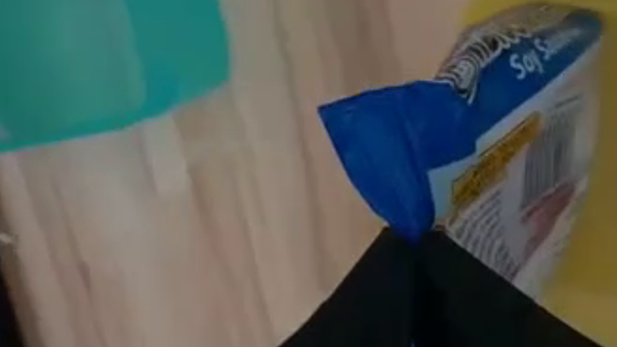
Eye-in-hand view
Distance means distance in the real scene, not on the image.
d(point (376, 231), point (248, 0)): 115 millimetres
point (257, 19) camera depth: 266 millimetres
distance from camera to point (14, 182): 352 millimetres
point (248, 0) distance from viewpoint: 266 millimetres
measured depth of point (443, 25): 233 millimetres
point (376, 231) z distance from camera: 268 millimetres
point (546, 340)-point (471, 98) closer to camera: Point (546, 340)
